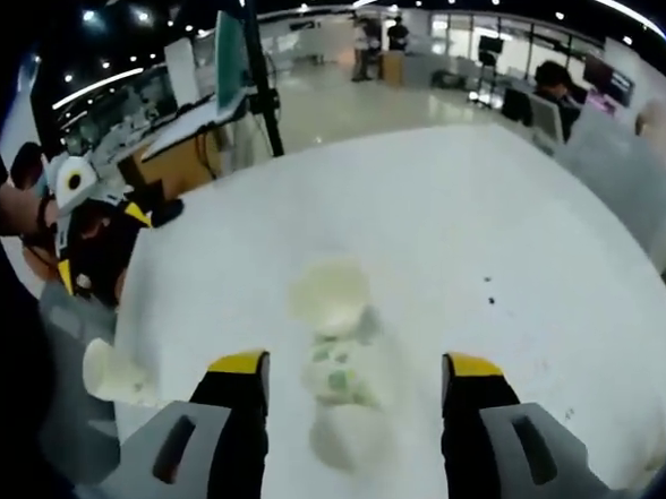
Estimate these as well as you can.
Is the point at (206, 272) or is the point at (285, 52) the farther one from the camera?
the point at (285, 52)
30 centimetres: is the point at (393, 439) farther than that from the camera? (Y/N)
N
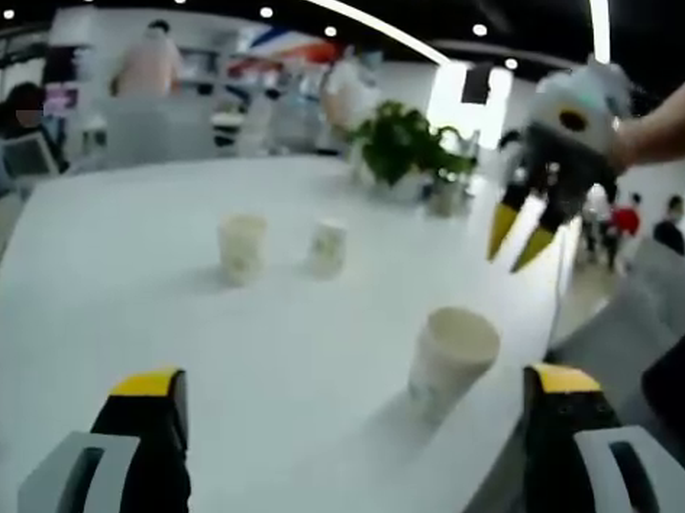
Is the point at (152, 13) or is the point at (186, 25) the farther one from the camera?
the point at (186, 25)
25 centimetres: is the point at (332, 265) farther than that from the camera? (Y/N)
Y
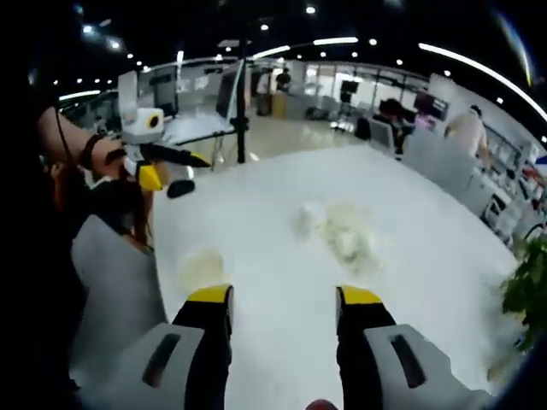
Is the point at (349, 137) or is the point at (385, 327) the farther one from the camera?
the point at (349, 137)
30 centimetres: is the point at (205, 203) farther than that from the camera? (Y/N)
Y
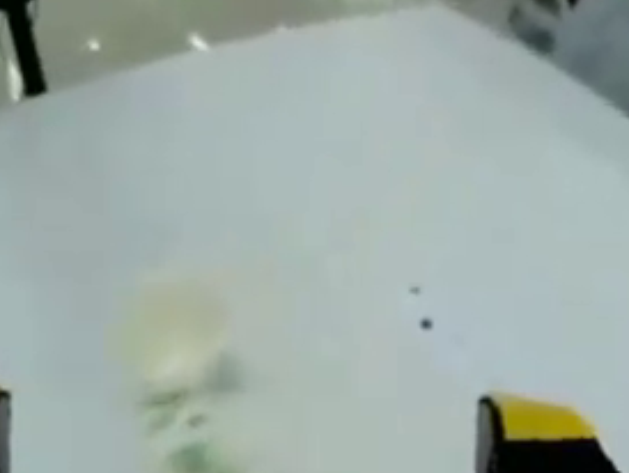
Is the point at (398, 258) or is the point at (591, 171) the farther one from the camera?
the point at (591, 171)
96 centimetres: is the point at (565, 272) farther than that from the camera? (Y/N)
N
